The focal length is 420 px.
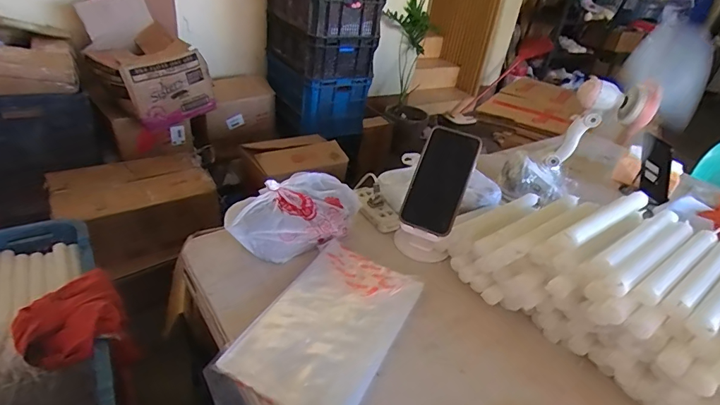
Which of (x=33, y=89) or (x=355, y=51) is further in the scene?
(x=355, y=51)

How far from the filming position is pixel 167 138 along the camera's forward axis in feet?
5.383

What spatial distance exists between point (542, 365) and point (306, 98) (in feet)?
5.760

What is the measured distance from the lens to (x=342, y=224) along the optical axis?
658mm

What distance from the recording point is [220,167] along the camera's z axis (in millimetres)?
1987

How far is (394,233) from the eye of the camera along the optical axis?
0.712 m

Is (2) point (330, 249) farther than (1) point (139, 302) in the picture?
No

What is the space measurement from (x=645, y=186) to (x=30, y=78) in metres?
1.773

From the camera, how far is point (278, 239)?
23.42 inches

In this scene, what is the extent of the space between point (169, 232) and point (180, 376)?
17.40 inches

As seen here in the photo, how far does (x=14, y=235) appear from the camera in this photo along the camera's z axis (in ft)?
2.738

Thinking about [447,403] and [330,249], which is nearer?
[447,403]

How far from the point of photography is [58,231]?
833 mm

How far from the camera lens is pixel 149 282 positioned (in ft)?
4.206

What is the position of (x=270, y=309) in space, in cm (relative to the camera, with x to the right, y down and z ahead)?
(-11.5, 13.7, 53.1)

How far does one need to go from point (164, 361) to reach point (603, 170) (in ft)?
4.030

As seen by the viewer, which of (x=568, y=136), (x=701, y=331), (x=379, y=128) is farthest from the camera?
(x=379, y=128)

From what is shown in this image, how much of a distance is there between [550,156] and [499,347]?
47.9 cm

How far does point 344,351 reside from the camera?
489 millimetres

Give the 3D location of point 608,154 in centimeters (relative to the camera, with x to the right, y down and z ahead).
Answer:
(61.8, -11.8, 103.3)

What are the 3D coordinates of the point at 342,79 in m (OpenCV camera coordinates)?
(-0.086, -0.612, 2.065)

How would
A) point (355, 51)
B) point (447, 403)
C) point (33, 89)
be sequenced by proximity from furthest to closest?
1. point (355, 51)
2. point (33, 89)
3. point (447, 403)

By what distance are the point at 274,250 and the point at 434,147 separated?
294 mm
